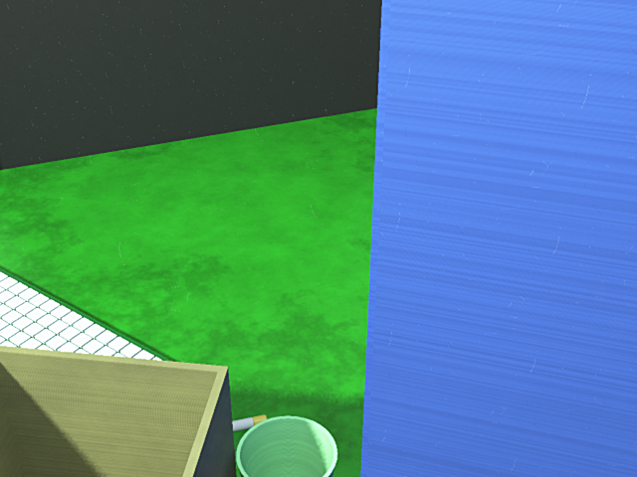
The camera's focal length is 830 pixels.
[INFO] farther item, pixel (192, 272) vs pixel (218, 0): pixel (218, 0)
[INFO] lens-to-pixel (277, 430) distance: 0.73 m
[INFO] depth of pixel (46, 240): 1.10 m
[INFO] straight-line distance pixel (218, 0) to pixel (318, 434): 0.76 m
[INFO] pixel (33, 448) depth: 0.72 m
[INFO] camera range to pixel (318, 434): 0.72 m
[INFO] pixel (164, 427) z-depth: 0.69 m
